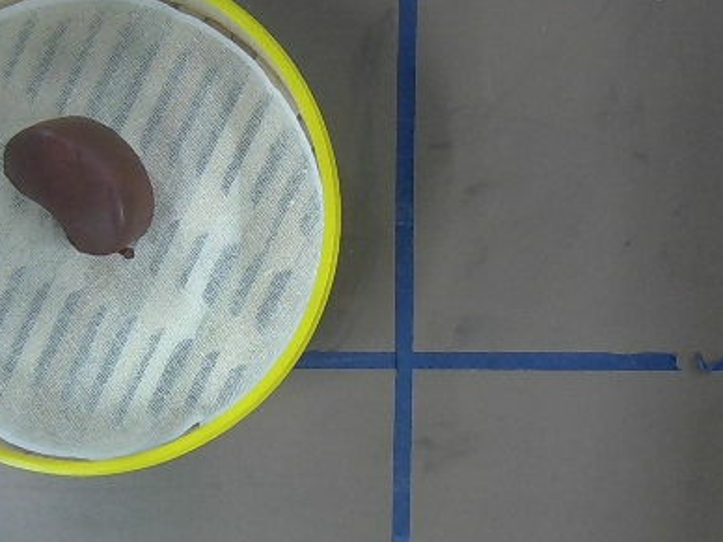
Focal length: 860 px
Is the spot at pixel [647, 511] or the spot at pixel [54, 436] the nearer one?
the spot at pixel [54, 436]
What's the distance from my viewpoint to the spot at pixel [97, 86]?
394 mm
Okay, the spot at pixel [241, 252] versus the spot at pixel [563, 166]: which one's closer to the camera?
the spot at pixel [241, 252]
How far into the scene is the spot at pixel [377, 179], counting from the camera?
484 mm
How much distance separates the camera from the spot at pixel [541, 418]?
490 mm
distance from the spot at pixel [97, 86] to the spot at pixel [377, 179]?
161 mm
